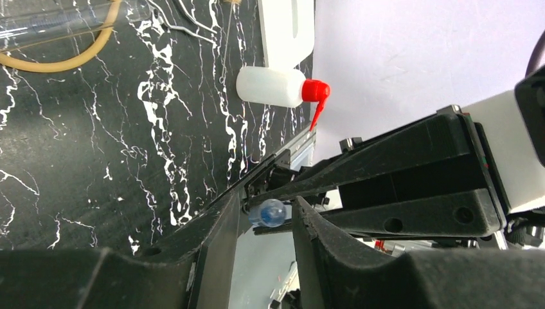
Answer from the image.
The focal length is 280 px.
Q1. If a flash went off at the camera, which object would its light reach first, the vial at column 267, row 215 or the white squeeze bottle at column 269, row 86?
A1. The vial.

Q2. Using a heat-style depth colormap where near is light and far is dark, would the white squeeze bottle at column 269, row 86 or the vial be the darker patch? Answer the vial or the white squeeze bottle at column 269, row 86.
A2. The white squeeze bottle.

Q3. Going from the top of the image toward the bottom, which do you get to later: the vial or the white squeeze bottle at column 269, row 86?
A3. The vial.

